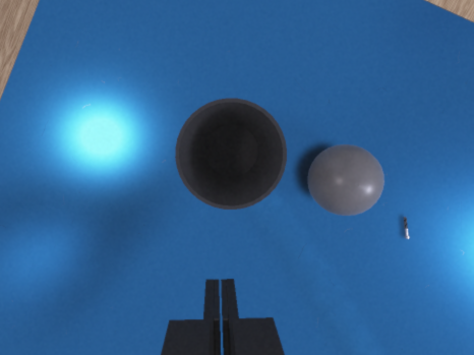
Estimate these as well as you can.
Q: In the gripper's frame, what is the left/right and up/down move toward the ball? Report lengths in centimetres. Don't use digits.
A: Eleven centimetres to the right / four centimetres up
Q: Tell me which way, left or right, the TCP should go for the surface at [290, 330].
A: Right
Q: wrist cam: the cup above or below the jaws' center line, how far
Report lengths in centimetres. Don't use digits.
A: Five centimetres up
